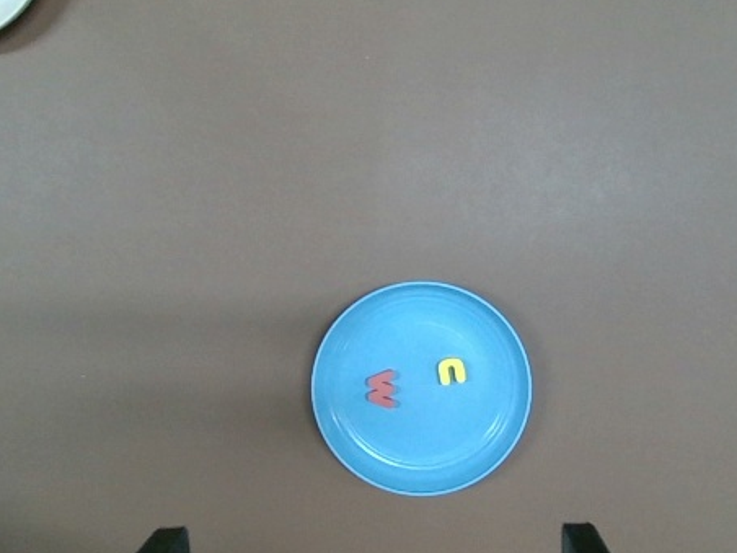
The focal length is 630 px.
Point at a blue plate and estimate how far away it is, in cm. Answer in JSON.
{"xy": [421, 382], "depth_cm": 58.4}
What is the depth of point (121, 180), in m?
0.57
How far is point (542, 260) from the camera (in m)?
0.58
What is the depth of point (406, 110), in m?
0.56
